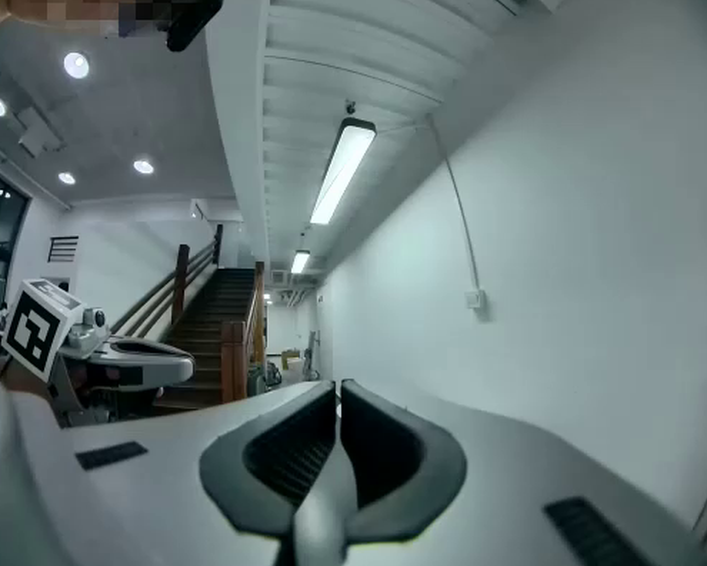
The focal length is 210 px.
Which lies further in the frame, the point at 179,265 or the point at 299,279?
the point at 299,279

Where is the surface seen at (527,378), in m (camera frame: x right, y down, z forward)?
(0.719, 0.389, 0.727)

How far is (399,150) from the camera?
1.63 metres

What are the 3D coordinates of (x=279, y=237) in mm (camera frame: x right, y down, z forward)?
(-1166, -711, 3230)

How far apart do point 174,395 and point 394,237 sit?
2.80 m

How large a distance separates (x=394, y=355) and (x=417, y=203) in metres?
1.23

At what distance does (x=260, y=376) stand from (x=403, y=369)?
2076mm

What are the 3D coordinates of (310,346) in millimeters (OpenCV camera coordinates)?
(-951, 1439, 4694)

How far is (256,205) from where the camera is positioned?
1882 millimetres

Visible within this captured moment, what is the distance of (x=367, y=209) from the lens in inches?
93.88

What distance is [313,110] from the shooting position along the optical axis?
120.6cm

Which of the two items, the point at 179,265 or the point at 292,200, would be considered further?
the point at 179,265

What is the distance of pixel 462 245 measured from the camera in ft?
3.67

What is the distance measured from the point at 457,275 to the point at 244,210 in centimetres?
197.4

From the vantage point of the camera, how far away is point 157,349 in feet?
0.59

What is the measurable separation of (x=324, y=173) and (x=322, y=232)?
1.80 metres

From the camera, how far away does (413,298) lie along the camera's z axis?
1.56m

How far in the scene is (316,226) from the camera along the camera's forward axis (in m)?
2.96

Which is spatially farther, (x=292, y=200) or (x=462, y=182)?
(x=292, y=200)

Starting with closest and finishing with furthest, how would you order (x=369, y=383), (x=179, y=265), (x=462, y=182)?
(x=462, y=182)
(x=369, y=383)
(x=179, y=265)

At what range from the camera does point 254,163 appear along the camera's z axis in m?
1.34

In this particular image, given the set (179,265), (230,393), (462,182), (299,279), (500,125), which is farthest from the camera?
(299,279)

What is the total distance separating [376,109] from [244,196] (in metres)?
1.30
